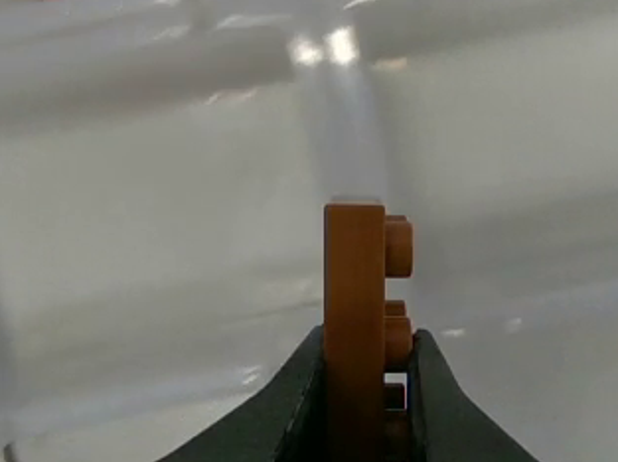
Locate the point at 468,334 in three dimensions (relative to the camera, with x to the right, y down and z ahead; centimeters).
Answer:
(5.1, 3.3, 24.2)

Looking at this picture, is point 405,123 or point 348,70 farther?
point 405,123

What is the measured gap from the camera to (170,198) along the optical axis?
1.055ft

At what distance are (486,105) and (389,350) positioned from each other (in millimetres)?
201

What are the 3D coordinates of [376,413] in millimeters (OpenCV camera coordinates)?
(11, 29, 124)

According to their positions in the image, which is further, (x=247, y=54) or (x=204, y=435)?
(x=247, y=54)

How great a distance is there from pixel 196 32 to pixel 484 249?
14.6cm

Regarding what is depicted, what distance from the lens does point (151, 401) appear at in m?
0.252

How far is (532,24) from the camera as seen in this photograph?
0.997ft

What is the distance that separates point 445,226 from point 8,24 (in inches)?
6.77

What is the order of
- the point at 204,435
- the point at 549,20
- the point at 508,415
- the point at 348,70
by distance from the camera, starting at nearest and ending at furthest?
the point at 204,435, the point at 348,70, the point at 549,20, the point at 508,415

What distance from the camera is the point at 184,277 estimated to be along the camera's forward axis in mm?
324

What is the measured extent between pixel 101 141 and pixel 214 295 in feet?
0.249

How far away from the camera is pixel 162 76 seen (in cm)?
31.0

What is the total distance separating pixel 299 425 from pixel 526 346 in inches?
9.56

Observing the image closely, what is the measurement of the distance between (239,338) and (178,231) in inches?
1.97

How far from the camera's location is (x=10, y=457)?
342 mm

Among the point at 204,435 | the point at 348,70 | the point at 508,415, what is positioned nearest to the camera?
the point at 204,435

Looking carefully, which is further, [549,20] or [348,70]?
[549,20]

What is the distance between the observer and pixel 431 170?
0.312 meters

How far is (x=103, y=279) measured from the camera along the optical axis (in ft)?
1.071

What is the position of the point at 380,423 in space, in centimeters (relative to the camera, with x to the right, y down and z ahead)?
(1.2, 3.1, 12.3)

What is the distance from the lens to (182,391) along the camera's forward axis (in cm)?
25.1
